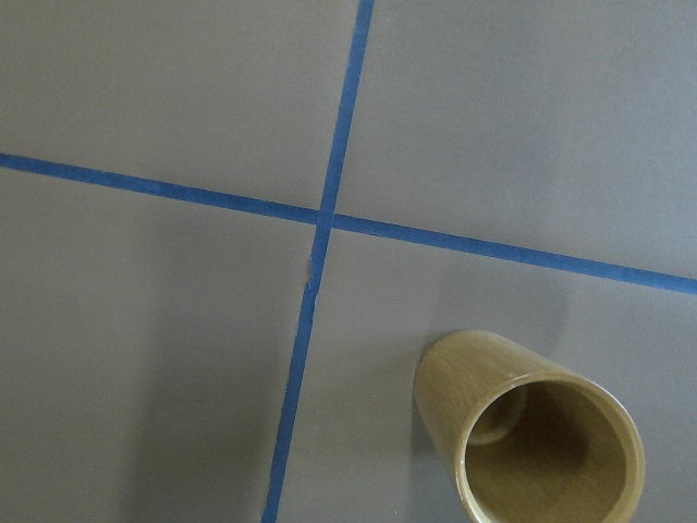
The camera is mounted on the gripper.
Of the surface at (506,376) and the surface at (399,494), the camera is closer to the surface at (506,376).
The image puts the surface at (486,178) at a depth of 34 cm.
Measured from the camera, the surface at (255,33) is 34 cm away.
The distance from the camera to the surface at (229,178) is 34 cm.
